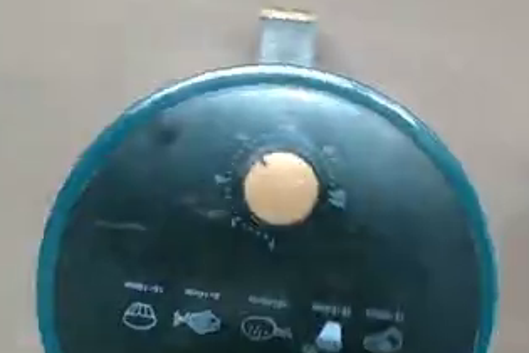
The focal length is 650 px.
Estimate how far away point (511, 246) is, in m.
0.57
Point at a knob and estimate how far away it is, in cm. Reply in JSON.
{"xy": [281, 185], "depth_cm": 26.9}
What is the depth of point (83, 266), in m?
0.29
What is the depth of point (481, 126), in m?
0.55
